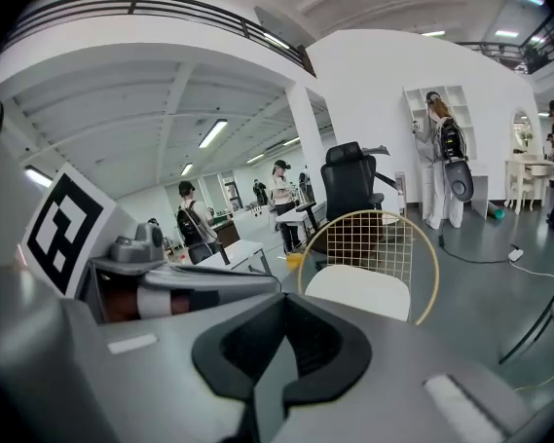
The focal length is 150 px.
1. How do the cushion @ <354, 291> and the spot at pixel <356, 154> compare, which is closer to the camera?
the cushion @ <354, 291>
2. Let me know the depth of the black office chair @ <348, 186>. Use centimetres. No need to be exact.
118 cm
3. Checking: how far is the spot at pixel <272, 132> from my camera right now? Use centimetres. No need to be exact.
422 cm
